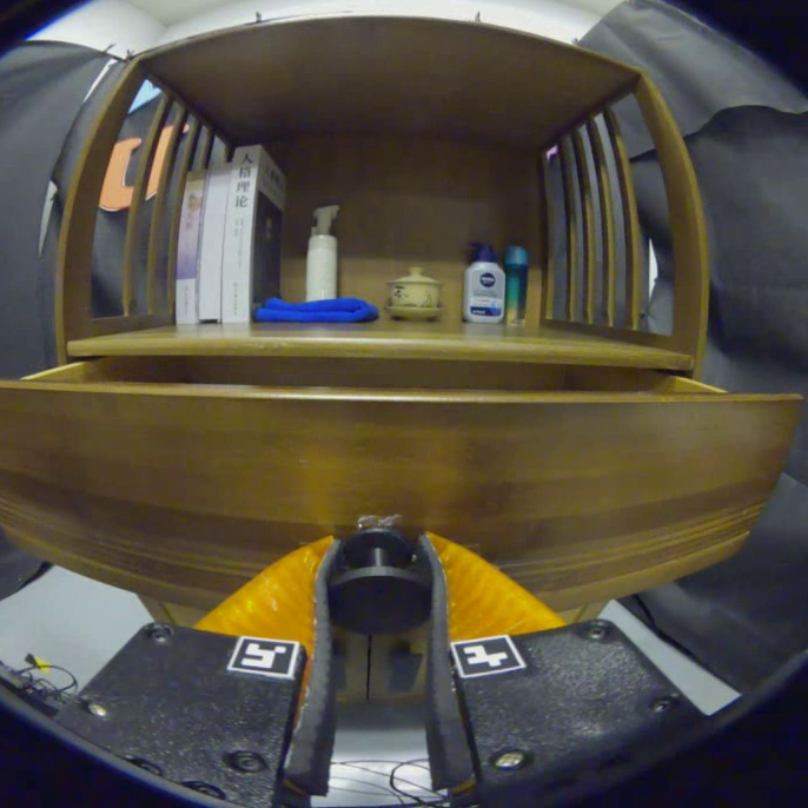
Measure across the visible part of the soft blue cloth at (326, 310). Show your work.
True size ≈ 14.5 cm
Edges: (257, 310), (377, 310)
Size in pixels = 377 - 257 = 120 px
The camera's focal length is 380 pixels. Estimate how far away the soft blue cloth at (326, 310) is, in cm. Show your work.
Depth = focal length · true size / size in pixels = 380 · 14.5 / 120 = 45.9 cm
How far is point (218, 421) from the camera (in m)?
0.131
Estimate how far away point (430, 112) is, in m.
0.400
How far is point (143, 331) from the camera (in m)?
0.329
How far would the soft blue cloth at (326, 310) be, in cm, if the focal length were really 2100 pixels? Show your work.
Depth = focal length · true size / size in pixels = 2100 · 14.5 / 120 = 253.8 cm
